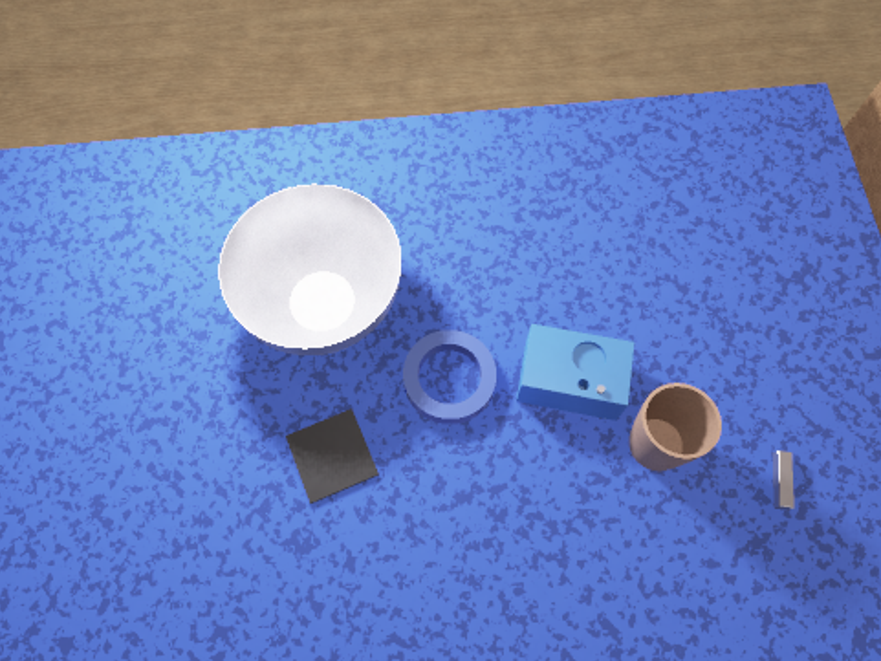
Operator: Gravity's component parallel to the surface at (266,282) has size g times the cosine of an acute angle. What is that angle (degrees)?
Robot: 44°
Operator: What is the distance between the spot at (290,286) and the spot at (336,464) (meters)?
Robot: 0.241 m
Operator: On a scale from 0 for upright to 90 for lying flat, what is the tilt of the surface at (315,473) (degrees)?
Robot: 90°
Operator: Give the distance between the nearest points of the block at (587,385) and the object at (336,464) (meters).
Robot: 0.186 m
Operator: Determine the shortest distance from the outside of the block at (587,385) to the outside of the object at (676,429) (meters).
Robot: 0.013 m
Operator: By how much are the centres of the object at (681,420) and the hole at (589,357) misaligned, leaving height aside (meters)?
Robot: 0.117 m
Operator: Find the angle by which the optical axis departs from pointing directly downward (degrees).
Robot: 22°
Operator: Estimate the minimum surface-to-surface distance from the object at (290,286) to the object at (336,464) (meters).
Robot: 0.075 m
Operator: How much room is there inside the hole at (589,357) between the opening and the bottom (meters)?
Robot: 0.008 m
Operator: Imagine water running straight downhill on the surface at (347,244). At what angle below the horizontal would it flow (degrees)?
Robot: 48°
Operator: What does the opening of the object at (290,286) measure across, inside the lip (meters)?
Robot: 0.211 m
